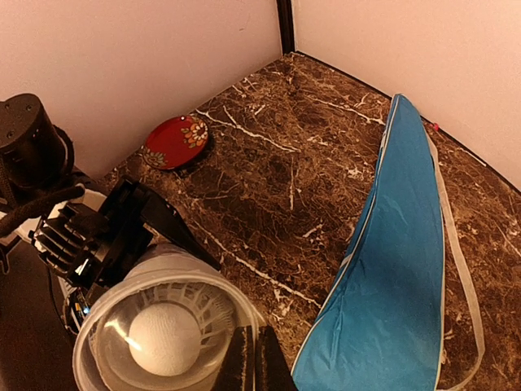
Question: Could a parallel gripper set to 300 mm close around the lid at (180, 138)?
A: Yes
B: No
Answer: A

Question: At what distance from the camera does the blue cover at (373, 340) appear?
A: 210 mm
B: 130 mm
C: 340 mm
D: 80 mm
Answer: C

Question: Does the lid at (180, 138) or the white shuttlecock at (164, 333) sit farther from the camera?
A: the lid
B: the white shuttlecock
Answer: A

